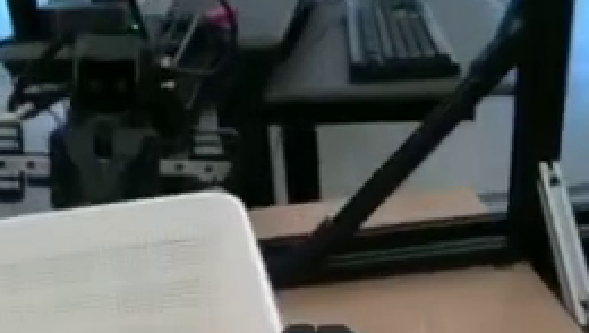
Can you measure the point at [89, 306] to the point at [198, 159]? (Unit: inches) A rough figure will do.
About 5 inches.
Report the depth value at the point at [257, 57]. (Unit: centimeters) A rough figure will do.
Around 106 centimeters.
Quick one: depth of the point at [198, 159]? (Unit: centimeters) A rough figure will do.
51 centimeters or so.
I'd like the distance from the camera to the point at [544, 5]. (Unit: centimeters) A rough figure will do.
That's 64 centimeters.
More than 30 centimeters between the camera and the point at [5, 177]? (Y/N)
Y
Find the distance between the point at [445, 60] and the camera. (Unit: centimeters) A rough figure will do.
The depth is 108 centimeters.
